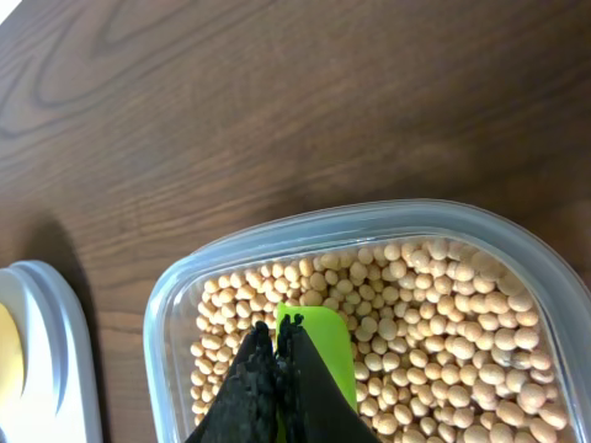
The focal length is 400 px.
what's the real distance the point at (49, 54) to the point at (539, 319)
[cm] 41.4 centimetres
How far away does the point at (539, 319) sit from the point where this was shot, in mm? 122 millimetres
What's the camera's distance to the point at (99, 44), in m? 0.309 metres
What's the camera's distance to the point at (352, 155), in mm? 202 millimetres
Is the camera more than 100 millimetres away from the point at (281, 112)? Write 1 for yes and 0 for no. 1
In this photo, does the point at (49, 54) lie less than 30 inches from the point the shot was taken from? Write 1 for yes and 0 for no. 1
